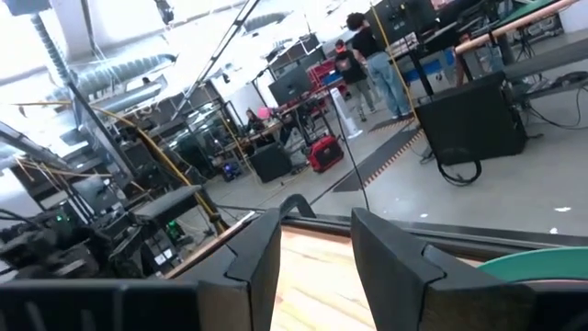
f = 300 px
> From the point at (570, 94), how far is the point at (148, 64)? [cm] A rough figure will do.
Around 515 centimetres, point to point.
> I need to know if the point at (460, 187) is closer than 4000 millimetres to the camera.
yes
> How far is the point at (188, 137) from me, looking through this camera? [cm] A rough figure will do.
The camera is 508 centimetres from the point at (188, 137).
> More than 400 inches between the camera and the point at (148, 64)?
no
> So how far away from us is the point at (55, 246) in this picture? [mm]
It's roughly 521 millimetres from the lens.
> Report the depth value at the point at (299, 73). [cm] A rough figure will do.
I'd say 443 centimetres.
